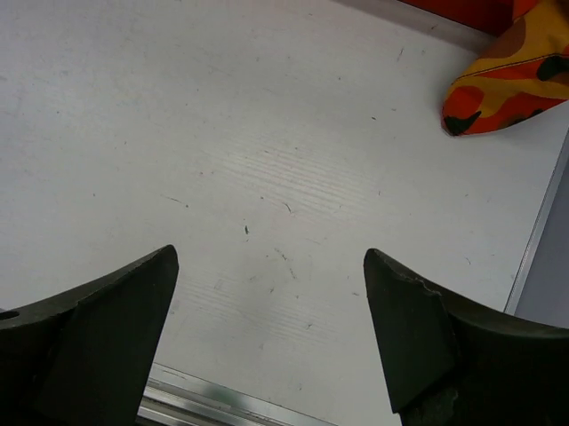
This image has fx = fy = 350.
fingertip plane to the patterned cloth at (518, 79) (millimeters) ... 180
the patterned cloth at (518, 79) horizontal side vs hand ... right
